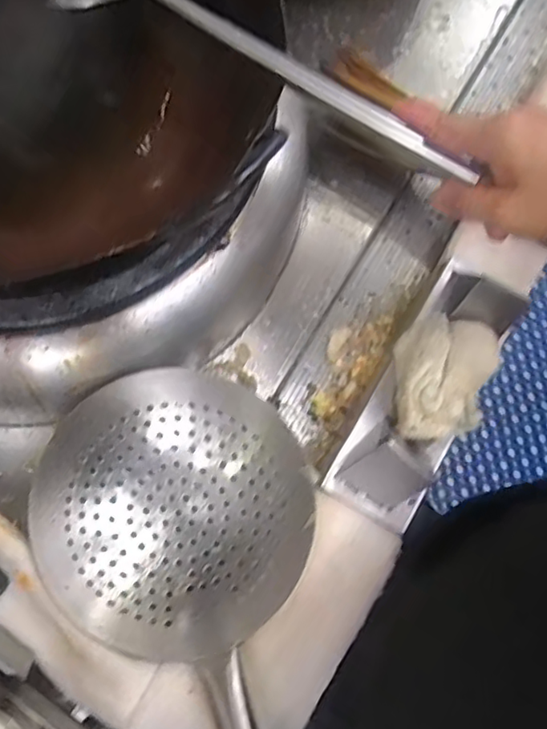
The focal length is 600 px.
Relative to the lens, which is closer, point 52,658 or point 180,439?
point 52,658

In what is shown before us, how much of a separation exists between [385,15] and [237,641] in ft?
2.308

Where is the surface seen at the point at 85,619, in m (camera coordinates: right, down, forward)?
(-0.153, 0.208, 0.446)

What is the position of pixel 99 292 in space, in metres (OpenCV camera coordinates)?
(-0.143, -0.054, 0.481)

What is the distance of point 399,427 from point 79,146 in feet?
1.211

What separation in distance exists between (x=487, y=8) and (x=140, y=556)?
71.8cm

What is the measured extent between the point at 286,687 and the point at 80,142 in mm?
489

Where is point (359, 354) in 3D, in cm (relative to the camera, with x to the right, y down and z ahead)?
(8.2, -0.4, 61.9)

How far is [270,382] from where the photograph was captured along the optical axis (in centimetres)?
60.4

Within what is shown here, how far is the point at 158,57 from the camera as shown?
0.632 meters

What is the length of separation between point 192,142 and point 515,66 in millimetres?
373

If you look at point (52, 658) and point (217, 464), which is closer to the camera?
point (52, 658)

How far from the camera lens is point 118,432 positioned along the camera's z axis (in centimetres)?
52.7

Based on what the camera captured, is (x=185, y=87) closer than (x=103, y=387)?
No

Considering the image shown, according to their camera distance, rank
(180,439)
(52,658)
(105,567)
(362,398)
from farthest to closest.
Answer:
(362,398) > (180,439) > (105,567) > (52,658)

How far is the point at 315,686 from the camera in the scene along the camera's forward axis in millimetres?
447

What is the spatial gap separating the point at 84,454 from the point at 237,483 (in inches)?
5.51

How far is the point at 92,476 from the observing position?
1.691ft

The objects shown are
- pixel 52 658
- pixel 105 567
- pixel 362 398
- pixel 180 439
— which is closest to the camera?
pixel 52 658

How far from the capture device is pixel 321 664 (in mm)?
457

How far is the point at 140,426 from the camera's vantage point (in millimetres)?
533

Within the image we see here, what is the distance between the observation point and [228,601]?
19.14 inches

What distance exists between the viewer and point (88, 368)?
1.652 feet
